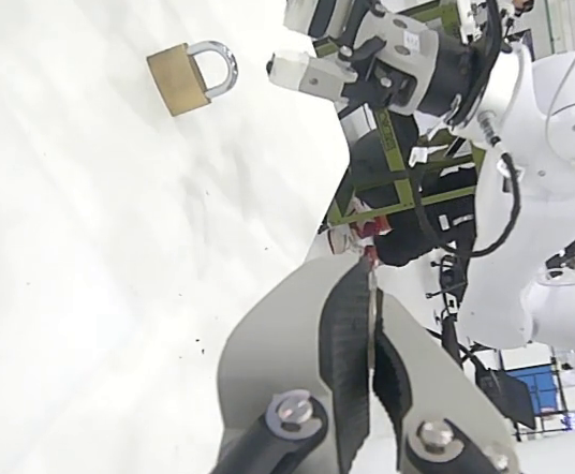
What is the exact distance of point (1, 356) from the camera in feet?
0.811

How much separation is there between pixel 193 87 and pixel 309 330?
1.107 ft

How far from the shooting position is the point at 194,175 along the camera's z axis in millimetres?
434

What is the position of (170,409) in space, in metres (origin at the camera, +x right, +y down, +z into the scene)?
(-0.076, 0.111, 0.337)

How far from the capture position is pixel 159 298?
0.357 metres

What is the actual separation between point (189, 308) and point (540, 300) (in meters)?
0.392

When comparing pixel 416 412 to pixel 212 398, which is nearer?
pixel 416 412

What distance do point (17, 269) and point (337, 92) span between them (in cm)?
21.9

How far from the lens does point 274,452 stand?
0.272ft

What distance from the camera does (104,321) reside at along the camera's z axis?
1.013 ft

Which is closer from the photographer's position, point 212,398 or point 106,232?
point 106,232

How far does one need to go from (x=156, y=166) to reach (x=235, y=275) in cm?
11.2

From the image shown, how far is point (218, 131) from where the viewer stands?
0.482m

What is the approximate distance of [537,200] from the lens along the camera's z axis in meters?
0.409

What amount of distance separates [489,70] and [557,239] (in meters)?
0.176

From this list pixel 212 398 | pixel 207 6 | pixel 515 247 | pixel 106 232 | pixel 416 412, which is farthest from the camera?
pixel 207 6

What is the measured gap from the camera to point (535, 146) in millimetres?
376

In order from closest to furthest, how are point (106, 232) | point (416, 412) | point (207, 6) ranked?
point (416, 412) < point (106, 232) < point (207, 6)

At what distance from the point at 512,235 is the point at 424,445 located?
0.407m

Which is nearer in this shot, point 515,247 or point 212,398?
point 212,398

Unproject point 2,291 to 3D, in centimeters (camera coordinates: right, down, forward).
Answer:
(-13.1, 2.6, 25.8)

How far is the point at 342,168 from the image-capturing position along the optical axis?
0.789m

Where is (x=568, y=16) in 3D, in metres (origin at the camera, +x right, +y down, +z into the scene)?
(2.935, -2.360, 5.225)
